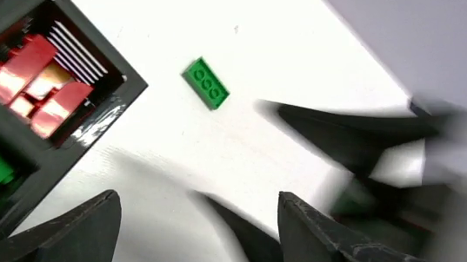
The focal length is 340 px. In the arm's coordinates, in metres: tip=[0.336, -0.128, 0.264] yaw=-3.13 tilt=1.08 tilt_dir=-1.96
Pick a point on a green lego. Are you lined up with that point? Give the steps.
Green lego: pixel (200, 76)
Spot straight below the gripper: (61, 188)
Gap right in the image ≈ 0.164 m
Gap up in the image ≈ 0.145 m
Image right, in the arm's axes = (cos(yaw), sin(yaw)) = (cos(-3.13), sin(-3.13)) = (-1.000, -0.012)
Image up, in the arm's axes = (-sin(yaw), cos(yaw)) = (0.012, -1.000)
Move = gap right × image right + gap up × image up = 0.164 × (-1.000, -0.012) + 0.145 × (0.012, -1.000) = (-0.162, -0.147) m
New position = tip + move = (0.336, -0.128) + (-0.162, -0.147) = (0.174, -0.275) m
Length of the move = √((-0.162)² + (-0.147)²) = 0.219 m
Lined up (within 0.02 m)? 0.219 ≥ 0.02, so no
